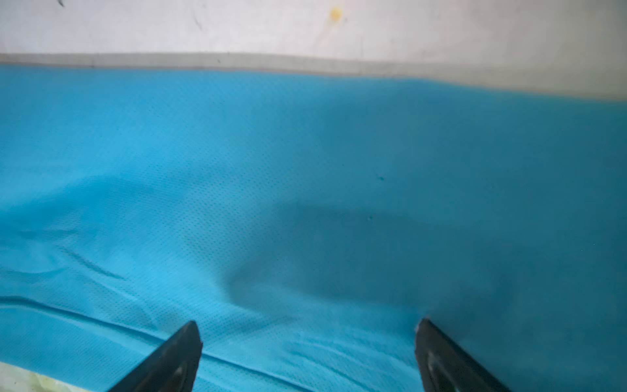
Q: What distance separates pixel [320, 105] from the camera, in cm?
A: 8.6
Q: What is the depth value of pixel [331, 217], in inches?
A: 3.7
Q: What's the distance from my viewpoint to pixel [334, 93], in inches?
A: 3.3
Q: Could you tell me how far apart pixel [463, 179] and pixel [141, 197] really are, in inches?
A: 5.6
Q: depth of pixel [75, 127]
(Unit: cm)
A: 10.7
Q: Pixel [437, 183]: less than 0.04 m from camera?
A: No
